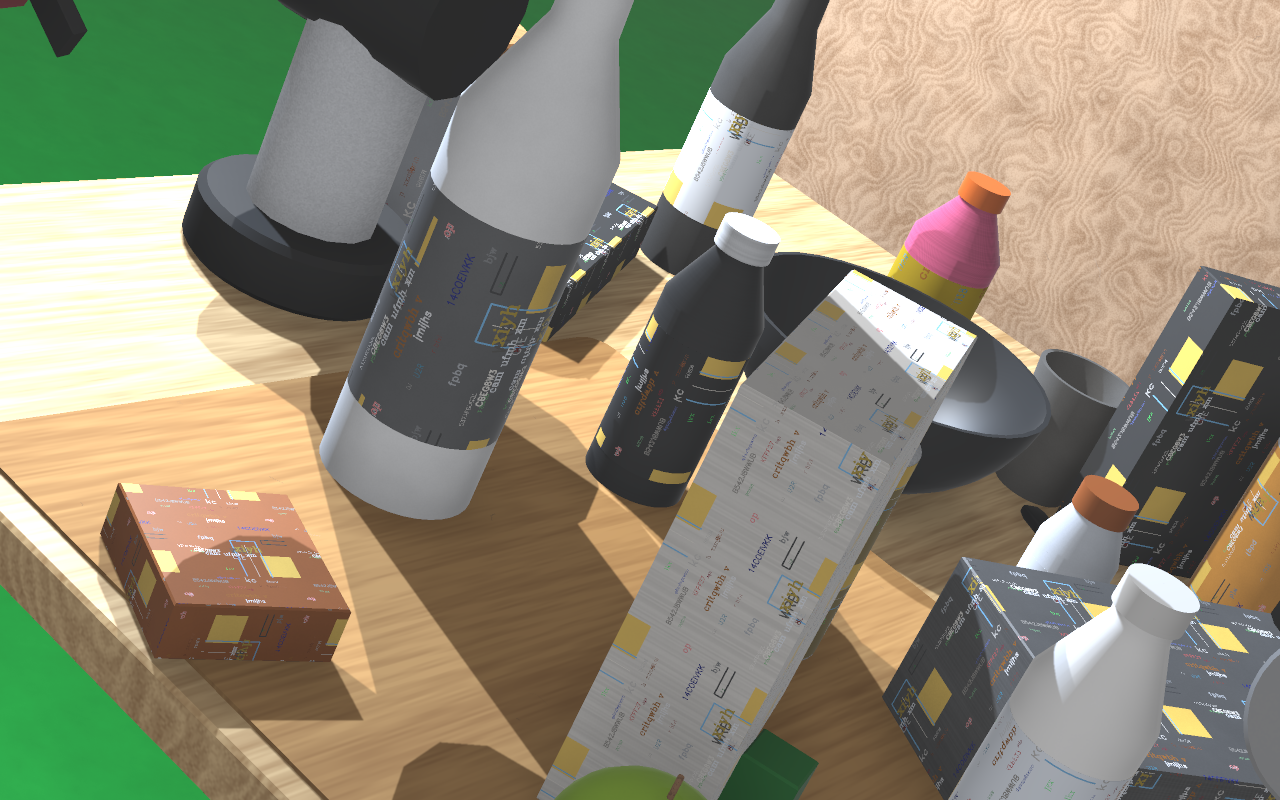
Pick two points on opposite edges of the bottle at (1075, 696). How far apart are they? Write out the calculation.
True size ≈ 5.4 cm
Opposite edges: (1028, 668), (1153, 743)
Size in pixels = √((1153 − 1028)² + (743 − 668)²) = 146 px
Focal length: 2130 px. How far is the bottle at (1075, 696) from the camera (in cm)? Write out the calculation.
Depth = focal length × true size / size in pixels = 2130 × 5.4 / 146 = 78.8 cm
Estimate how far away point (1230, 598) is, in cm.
121.2
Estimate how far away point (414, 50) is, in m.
1.05
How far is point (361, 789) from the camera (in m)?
0.80
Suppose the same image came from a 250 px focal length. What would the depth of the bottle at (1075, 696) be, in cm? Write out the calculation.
Depth = focal length × true size / size in pixels = 250 × 5.4 / 146 = 9.2 cm
